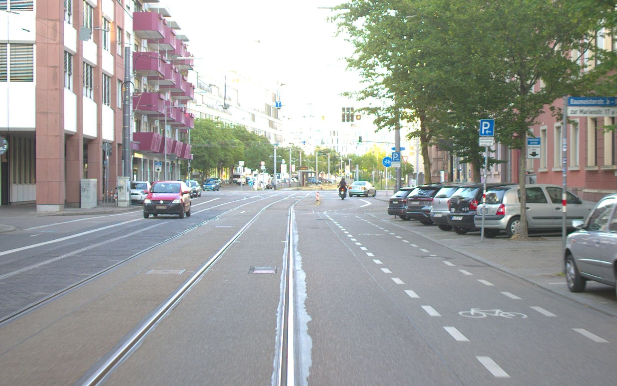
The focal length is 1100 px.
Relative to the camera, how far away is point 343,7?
121 ft

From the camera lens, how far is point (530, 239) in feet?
91.0

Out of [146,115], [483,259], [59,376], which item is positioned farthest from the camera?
[146,115]

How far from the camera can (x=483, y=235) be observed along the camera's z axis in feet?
100

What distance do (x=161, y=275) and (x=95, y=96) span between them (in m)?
44.4

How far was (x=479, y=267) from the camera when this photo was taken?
20432mm

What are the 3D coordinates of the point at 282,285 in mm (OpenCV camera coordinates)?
(-347, 1370, 15832)

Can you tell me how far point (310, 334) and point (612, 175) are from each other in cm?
2875

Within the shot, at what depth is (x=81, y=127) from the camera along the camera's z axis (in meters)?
55.2

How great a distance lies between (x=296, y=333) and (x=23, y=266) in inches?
372

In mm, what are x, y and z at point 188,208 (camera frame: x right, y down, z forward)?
(-4816, 789, 45122)

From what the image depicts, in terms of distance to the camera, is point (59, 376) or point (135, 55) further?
point (135, 55)

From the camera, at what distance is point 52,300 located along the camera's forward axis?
14021mm

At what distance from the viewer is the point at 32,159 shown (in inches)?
2428

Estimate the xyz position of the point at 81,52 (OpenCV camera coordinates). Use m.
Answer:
(-11.59, -6.97, 56.68)

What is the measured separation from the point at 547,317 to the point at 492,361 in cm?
356

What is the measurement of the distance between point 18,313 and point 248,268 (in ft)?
21.8

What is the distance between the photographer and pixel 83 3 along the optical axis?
56929mm

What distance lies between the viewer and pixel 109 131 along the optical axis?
63115 mm

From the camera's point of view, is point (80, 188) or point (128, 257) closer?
point (128, 257)

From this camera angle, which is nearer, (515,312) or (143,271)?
(515,312)

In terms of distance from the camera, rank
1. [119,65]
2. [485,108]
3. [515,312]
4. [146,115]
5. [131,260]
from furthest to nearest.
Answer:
[146,115], [119,65], [485,108], [131,260], [515,312]

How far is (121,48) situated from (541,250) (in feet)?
160
